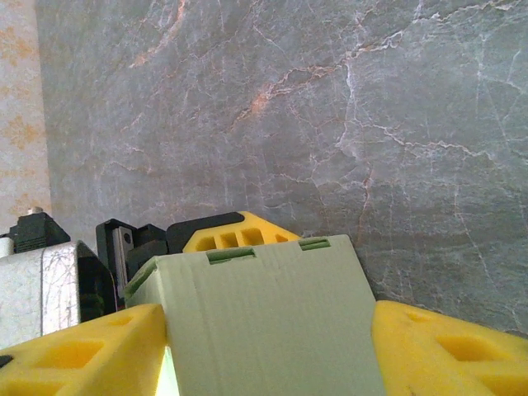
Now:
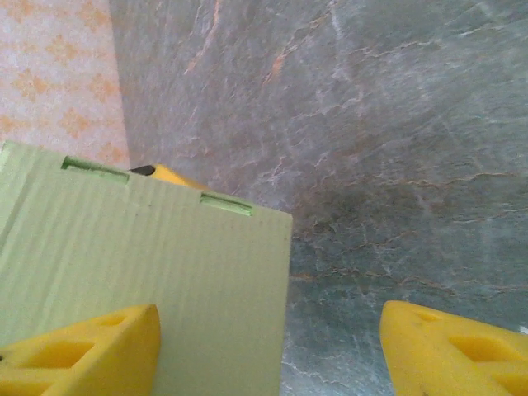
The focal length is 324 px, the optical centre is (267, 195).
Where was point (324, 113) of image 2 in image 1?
[317, 185]
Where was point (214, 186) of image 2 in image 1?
[155, 214]
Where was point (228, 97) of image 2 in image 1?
[186, 118]
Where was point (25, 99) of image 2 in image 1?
out of view
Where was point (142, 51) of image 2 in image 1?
[73, 18]
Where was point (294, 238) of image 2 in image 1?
hidden
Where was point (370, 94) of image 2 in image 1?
[384, 186]
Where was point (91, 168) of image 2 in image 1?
moved
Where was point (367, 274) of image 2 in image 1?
hidden
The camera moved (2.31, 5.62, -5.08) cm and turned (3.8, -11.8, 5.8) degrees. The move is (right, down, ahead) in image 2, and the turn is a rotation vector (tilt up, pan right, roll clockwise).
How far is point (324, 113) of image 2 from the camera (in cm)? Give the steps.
In image 1: (317, 185)
Lens distortion: small
Without the rotation = (317, 185) rotated by (-3.8, 11.8, -5.8) degrees = (388, 198)
Disparity in y = 198 - 113 = 85 px
Pixels from centre = 198 - 195 = 3 px
Depth = (focal length * move down - pixels from centre * move ahead) / disparity = (324 * 5.62 - 3 * (-5.08)) / 85 = (1820.88 - (-15.24)) / 85 = 1836.12 / 85 = 21.6 cm
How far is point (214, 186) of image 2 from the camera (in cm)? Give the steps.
In image 1: (155, 214)
Lens distortion: small
Without the rotation = (155, 214) rotated by (-3.8, 11.8, -5.8) degrees = (228, 242)
Disparity in y = 242 - 186 = 56 px
Pixels from centre = 242 - 195 = 47 px
Depth = (focal length * move down - pixels from centre * move ahead) / disparity = (324 * 5.62 - 47 * (-5.08)) / 56 = (1820.88 - (-238.76)) / 56 = 2059.64 / 56 = 36.8 cm
